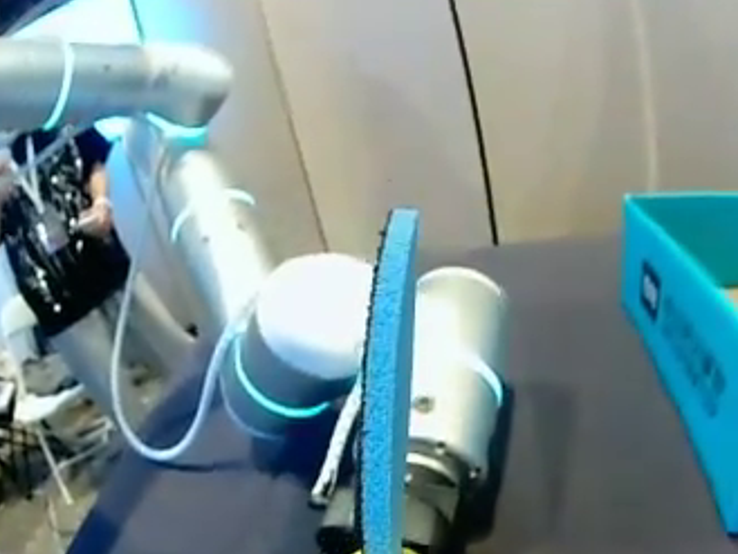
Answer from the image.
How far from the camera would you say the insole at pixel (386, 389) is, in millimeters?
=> 89 mm
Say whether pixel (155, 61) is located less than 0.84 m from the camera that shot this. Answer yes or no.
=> yes
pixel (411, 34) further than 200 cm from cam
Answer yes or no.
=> no
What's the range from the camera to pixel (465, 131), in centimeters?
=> 147.6 cm
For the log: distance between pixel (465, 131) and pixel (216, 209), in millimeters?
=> 1181 mm
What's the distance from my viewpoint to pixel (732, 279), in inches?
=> 20.0 in
